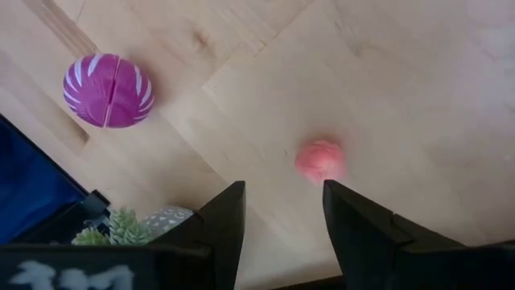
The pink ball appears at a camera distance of 162mm.
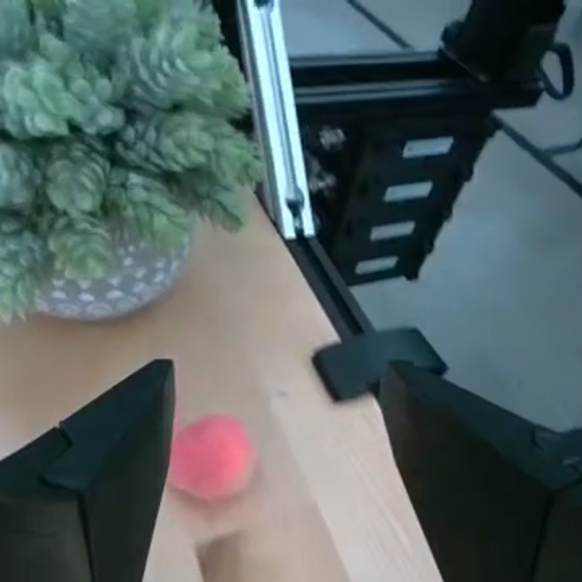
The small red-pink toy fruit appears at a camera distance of 177mm.
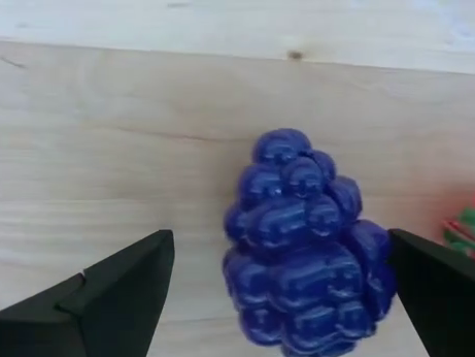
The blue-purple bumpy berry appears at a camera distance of 87mm.
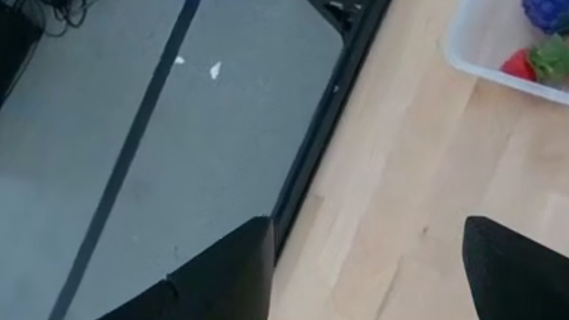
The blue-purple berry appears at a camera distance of 384mm.
